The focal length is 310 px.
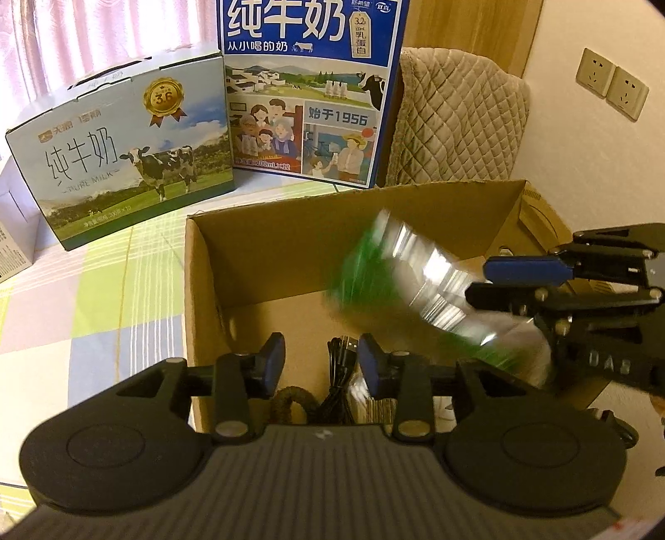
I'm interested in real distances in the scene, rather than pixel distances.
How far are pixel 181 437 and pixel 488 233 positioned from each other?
1.213 feet

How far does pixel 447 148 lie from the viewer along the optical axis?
537 millimetres

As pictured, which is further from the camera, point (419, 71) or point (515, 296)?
point (419, 71)

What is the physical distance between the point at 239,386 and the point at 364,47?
1.161ft

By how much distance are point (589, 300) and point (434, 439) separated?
4.01 inches

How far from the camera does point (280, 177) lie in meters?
0.443

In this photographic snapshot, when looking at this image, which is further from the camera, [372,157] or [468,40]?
[468,40]

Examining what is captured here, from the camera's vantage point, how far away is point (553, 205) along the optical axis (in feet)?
1.971

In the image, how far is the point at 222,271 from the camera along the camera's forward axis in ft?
0.819

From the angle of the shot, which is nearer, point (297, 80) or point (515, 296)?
point (515, 296)

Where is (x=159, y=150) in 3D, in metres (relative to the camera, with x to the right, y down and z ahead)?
(-0.204, -0.141, 0.307)

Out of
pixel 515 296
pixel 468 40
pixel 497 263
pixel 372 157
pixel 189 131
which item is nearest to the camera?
pixel 515 296

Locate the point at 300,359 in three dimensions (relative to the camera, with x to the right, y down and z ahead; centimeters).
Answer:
(-2.9, 8.2, 27.7)

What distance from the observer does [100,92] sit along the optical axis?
215 mm

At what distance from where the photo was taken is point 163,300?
29.9 centimetres

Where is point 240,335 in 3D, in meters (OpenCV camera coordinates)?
(-0.088, 0.063, 0.285)

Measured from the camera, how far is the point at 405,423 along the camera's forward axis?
6.3cm

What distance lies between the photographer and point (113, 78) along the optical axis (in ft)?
0.737

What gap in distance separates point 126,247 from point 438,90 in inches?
21.66

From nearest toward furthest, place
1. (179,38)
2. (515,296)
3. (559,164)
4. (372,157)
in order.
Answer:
1. (515,296)
2. (372,157)
3. (559,164)
4. (179,38)

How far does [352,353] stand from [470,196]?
0.184 m

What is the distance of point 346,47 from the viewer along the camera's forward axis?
0.286m

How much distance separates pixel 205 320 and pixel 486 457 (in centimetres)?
16.9
